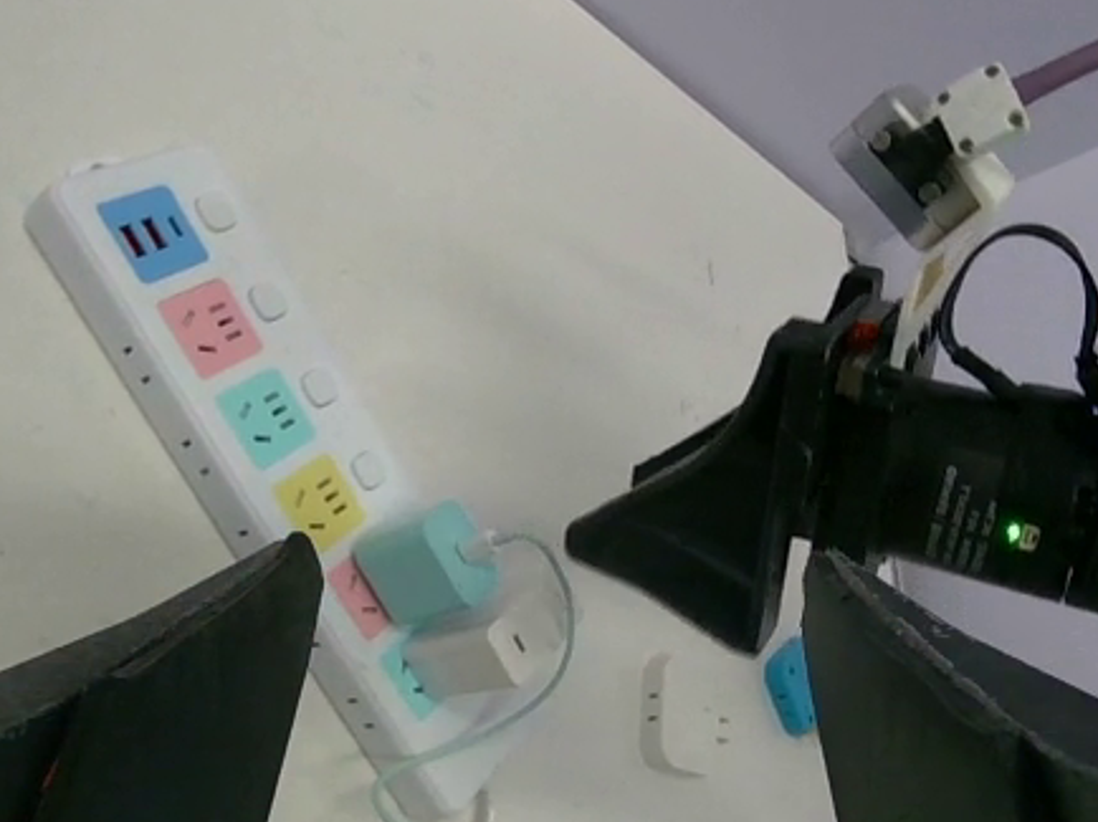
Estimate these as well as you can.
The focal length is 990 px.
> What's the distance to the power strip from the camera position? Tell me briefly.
The power strip is at a depth of 15.2 inches.
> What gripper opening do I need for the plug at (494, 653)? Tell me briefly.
A gripper closing on the plug at (494, 653) needs an opening of about 1.1 inches.
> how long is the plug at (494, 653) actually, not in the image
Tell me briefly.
In the real world, the longest dimension of the plug at (494, 653) is about 2.3 inches.
